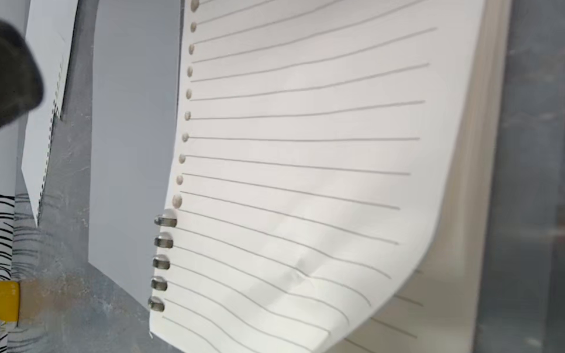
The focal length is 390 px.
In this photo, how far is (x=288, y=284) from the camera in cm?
12.5

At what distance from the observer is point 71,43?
367 millimetres

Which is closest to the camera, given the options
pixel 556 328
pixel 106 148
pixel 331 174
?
pixel 556 328

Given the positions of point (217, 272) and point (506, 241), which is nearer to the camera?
point (506, 241)

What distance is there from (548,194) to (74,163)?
0.357 meters

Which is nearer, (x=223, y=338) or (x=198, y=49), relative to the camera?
(x=223, y=338)

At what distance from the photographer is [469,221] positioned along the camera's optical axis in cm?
9.3

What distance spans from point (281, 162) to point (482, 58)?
6.4 cm

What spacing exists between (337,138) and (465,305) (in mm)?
53

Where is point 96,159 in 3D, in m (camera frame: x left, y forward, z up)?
(0.144, 0.297, 0.012)

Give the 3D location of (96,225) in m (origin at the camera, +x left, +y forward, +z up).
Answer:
(0.142, 0.291, -0.035)

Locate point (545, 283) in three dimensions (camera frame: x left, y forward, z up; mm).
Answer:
(-55, 84, -21)

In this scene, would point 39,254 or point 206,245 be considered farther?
point 39,254

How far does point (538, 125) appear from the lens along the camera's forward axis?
8.7 centimetres

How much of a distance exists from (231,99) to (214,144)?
1.9cm

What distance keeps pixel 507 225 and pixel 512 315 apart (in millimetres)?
18

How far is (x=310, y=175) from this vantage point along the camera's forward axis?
122 mm

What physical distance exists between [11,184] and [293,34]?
671mm

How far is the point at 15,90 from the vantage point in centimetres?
7.4

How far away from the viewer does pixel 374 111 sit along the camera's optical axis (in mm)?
108

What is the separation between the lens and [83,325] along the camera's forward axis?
30.3 cm

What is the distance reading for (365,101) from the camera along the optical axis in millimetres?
110

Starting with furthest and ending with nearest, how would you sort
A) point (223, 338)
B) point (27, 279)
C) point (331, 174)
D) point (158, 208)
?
point (27, 279), point (158, 208), point (223, 338), point (331, 174)
